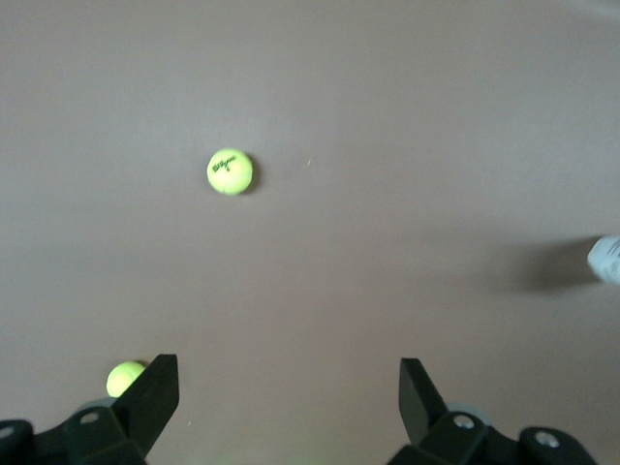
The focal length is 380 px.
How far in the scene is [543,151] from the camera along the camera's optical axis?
0.566 meters

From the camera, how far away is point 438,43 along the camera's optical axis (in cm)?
56.0

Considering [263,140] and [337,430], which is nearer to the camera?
[263,140]

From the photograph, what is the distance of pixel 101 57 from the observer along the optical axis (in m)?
0.618

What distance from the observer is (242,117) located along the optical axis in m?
0.607

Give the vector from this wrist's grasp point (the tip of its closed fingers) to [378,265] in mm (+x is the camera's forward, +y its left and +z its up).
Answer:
(455, -118, 14)

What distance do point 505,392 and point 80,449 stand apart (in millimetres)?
689

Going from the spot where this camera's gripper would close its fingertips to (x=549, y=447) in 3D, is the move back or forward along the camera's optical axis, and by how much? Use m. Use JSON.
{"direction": "back", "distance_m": 0.073}

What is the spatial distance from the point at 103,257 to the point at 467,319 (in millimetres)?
642

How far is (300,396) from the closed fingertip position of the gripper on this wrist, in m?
0.552

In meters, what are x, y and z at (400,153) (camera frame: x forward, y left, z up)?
(0.590, -0.138, 0.131)

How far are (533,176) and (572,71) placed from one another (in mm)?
159

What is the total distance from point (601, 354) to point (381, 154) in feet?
1.573

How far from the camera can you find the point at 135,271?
66.8cm

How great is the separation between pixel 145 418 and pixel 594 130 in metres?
0.678

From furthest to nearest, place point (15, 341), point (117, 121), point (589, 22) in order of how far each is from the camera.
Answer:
point (15, 341)
point (117, 121)
point (589, 22)

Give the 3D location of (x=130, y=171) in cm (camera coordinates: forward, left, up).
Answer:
(64.2, 31.4, 11.1)

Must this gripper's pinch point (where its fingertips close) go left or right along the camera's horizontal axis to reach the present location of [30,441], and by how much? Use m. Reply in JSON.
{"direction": "left", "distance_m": 0.065}

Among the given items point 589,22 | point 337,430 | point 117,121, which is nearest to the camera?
point 589,22

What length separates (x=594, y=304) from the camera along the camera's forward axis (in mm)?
591

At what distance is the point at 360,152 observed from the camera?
0.596 metres

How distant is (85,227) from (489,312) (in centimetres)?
71.1

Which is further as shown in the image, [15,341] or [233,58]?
[15,341]

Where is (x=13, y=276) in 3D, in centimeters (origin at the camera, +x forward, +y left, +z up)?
(69.6, 56.1, -7.5)

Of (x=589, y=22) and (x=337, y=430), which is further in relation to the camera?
(x=337, y=430)

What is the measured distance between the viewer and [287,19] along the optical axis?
0.578 meters

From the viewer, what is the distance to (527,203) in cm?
58.0
